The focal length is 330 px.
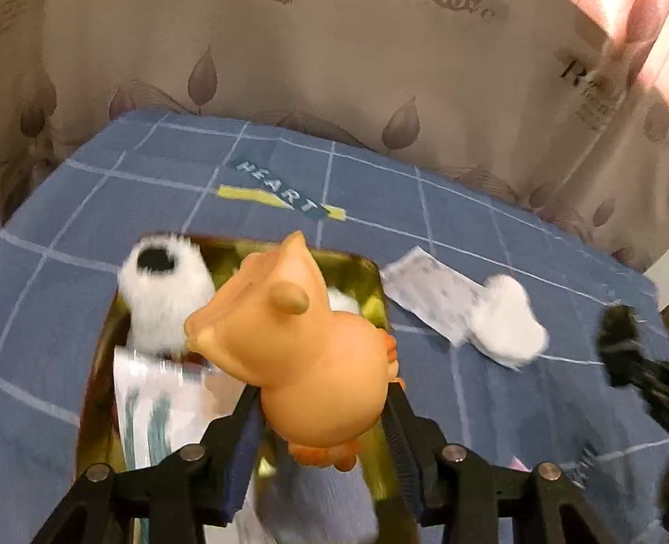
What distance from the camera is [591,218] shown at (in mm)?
503

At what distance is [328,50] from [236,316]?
39.0 cm

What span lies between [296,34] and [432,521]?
448 mm

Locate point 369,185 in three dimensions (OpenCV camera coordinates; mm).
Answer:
(43, -108, 398)

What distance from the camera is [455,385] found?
247mm

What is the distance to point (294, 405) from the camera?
9.0cm

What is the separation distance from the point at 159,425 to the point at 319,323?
0.100m

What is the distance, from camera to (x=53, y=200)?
0.247 metres

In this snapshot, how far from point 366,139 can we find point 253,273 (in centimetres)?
40.0

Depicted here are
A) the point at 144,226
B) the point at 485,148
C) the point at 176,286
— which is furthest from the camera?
the point at 485,148

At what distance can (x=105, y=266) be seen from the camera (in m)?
0.231

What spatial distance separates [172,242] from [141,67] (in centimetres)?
37.4

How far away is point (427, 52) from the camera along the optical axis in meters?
0.338

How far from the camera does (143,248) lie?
0.173 m

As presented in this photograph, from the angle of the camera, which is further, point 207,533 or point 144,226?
point 144,226

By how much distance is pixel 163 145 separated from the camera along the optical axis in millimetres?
352

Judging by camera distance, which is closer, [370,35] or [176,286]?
[176,286]

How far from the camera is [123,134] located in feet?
1.141

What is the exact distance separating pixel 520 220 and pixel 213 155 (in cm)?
46.4

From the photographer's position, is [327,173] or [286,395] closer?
[286,395]

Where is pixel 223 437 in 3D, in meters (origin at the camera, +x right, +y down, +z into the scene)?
(-0.030, 0.044, 0.076)

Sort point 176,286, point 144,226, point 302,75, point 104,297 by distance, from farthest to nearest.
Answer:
point 302,75, point 144,226, point 104,297, point 176,286

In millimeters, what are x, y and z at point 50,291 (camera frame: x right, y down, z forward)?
(-235, 10, 197)
